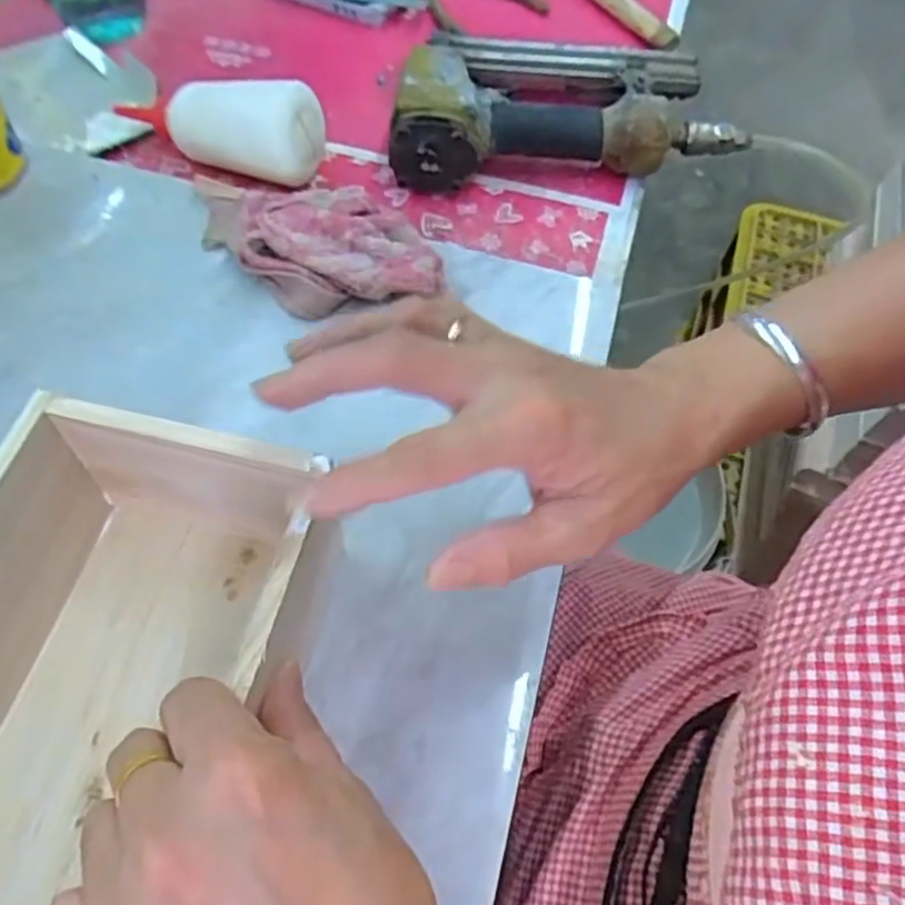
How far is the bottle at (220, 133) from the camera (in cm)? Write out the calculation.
Edges: (114, 111), (322, 111)
Real size ~ 14.6 cm
Size in pixels = 322 - 114 = 208 px
Focal length ~ 730 px
Distance = focal length * real size / size in pixels = 730 * 14.6 / 208 = 51.2 cm
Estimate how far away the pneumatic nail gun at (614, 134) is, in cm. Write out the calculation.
Edges: (388, 134), (748, 134)
Real size ~ 26.4 cm
Size in pixels = 748 - 388 = 360 px
Distance = focal length * real size / size in pixels = 730 * 26.4 / 360 = 53.5 cm
